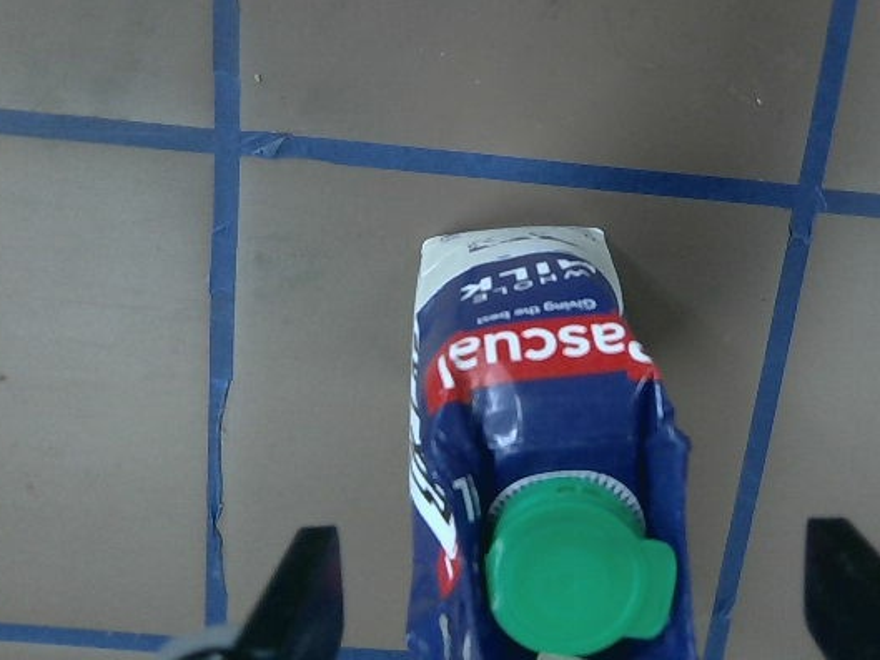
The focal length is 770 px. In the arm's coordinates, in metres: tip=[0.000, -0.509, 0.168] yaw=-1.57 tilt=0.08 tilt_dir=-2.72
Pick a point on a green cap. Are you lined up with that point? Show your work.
Green cap: pixel (576, 574)
Going straight down, the gripper lands at: (567, 539)
Error right in the picture ≈ 0.000 m
Error up in the picture ≈ 0.004 m
Picture right, in the arm's axes = (cos(yaw), sin(yaw)) = (cos(-1.57), sin(-1.57)) = (0.001, -1.000)
Picture up, in the arm's axes = (-sin(yaw), cos(yaw)) = (1.000, 0.001)
Move = error right × picture right + error up × picture up = 0.000 × (0.001, -1.000) + 0.004 × (1.000, 0.001) = (0.004, 0.000) m
New position = tip + move = (0.000, -0.509) + (0.004, 0.000) = (0.004, -0.509) m
Distance to move = √(0.004² + 0.000²) = 0.004 m
Lined up (within 0.02 m)? 0.004 < 0.02, so yes
